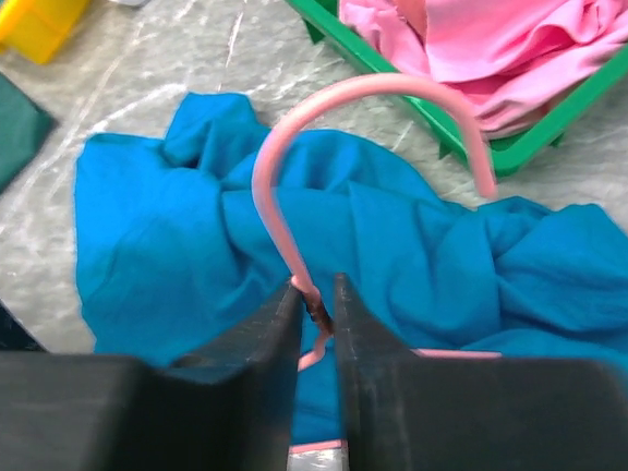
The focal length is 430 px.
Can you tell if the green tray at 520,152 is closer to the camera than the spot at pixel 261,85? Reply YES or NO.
YES
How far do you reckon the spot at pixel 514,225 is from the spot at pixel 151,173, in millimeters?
221 mm
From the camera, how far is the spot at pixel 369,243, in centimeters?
22.8 cm
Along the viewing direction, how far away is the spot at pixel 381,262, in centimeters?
22.3 cm
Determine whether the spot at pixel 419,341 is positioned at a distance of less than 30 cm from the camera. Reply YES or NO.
YES
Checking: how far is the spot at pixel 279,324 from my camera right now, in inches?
3.8 in
